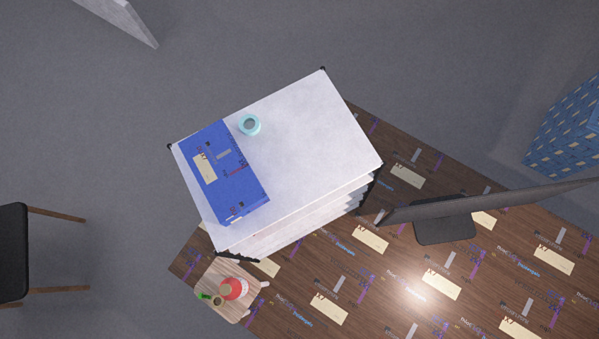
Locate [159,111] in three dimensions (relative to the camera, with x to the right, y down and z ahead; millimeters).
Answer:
(-887, -364, 2248)

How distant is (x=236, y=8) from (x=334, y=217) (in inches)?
70.08

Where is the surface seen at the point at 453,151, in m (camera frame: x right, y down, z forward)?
(0.893, -0.104, 2.057)

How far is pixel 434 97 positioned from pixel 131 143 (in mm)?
1880

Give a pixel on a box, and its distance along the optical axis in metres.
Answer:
(223, 173), 0.811 metres

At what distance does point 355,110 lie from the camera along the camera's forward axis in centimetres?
148.5

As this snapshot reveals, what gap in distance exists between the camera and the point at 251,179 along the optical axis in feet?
2.63

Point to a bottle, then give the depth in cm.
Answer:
(234, 288), 96.0 cm

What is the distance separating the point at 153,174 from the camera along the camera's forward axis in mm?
2132

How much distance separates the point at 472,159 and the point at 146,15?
2329 millimetres

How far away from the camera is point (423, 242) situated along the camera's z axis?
1.31 m

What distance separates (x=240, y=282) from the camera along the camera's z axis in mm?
1004

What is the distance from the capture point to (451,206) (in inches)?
38.61

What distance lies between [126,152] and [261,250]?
140.6 cm

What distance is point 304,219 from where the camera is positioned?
1088 mm

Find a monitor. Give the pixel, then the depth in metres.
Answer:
(464,205), 1.006 metres

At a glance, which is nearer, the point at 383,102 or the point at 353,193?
the point at 353,193

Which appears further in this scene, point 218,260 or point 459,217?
point 459,217

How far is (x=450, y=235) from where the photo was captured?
131.0 cm

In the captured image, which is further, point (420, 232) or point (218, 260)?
point (420, 232)
